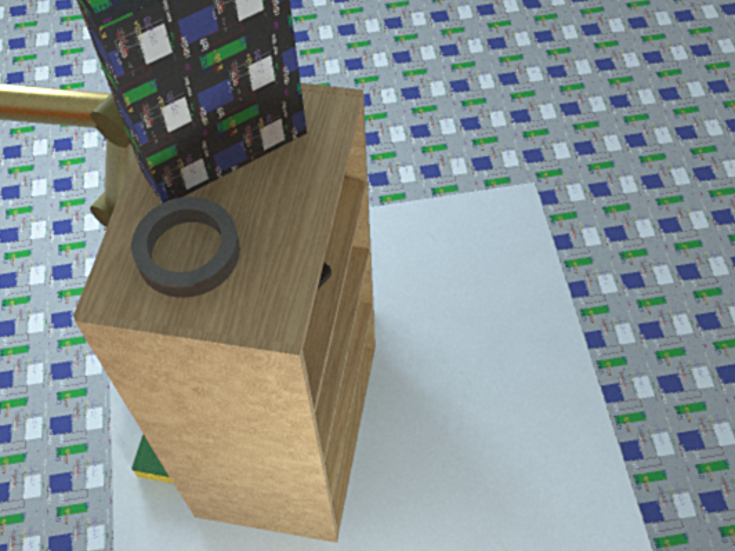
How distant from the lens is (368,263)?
1.396 m

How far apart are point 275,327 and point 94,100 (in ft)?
1.767

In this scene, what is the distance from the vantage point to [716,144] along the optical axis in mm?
2775

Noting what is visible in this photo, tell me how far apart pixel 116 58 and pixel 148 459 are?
2.788ft

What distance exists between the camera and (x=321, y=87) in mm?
1094

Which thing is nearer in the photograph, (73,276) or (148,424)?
(148,424)

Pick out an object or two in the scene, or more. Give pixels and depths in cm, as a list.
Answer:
- box (199, 57): 88.1 cm

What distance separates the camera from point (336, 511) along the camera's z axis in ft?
4.896

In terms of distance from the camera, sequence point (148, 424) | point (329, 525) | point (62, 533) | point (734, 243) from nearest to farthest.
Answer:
1. point (148, 424)
2. point (329, 525)
3. point (62, 533)
4. point (734, 243)

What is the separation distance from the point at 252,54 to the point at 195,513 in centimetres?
82.5

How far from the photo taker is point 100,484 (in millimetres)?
2301

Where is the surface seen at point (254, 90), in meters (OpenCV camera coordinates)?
(-0.113, -0.186, 0.958)

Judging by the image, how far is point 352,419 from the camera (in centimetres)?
157.1

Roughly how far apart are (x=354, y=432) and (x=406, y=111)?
59.93 inches

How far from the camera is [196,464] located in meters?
1.271

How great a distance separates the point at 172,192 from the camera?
1004mm

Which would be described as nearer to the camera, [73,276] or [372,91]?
[73,276]

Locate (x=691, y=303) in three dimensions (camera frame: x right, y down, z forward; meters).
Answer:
(0.845, 0.072, 2.510)
